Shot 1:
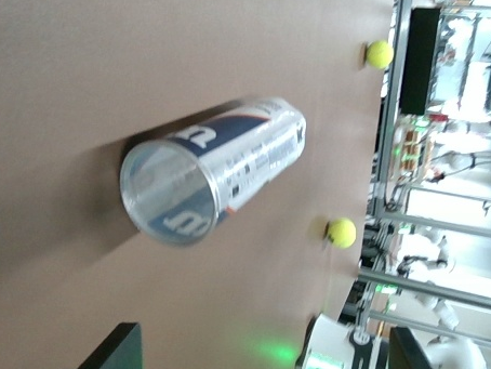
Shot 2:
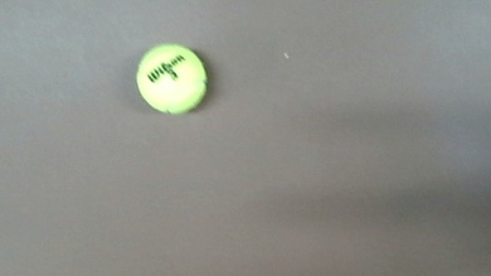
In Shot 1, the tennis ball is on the right.
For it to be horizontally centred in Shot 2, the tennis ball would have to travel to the right.
